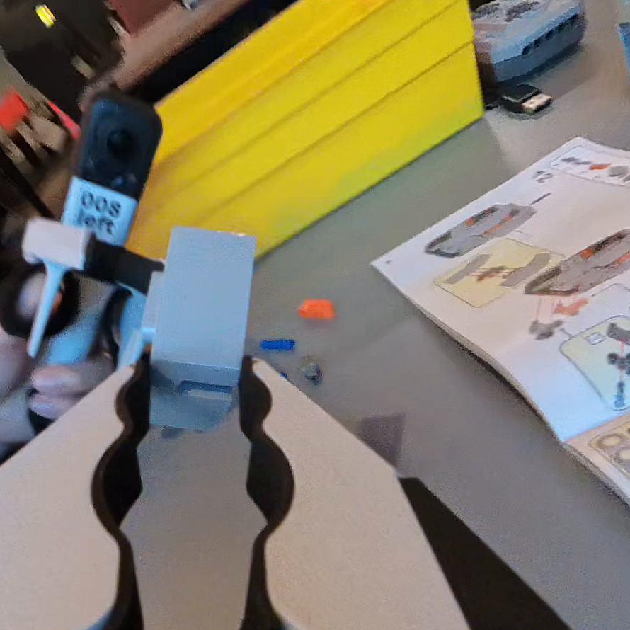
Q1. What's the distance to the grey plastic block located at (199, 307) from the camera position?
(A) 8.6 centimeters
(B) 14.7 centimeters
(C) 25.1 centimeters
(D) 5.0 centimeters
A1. B

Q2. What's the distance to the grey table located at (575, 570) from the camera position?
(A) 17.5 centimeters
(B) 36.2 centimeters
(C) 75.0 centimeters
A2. A

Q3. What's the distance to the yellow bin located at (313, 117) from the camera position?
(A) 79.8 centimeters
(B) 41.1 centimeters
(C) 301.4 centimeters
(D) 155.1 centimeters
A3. B

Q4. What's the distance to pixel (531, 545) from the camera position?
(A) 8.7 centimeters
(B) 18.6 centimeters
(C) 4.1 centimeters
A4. B

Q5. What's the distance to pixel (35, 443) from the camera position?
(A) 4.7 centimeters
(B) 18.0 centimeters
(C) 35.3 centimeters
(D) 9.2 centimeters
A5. D

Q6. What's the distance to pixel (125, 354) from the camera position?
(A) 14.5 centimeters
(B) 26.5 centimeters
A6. B

